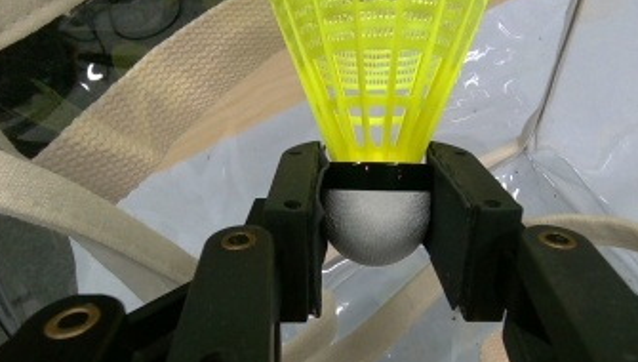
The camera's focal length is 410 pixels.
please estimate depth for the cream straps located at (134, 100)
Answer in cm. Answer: Roughly 12 centimetres from the viewpoint.
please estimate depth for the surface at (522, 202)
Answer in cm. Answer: Roughly 24 centimetres from the viewpoint.
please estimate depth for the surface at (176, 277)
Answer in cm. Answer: Roughly 10 centimetres from the viewpoint.
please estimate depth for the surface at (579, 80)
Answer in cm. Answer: Roughly 27 centimetres from the viewpoint.
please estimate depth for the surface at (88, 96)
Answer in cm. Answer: Roughly 123 centimetres from the viewpoint.
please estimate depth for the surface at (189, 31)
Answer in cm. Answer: Roughly 13 centimetres from the viewpoint.
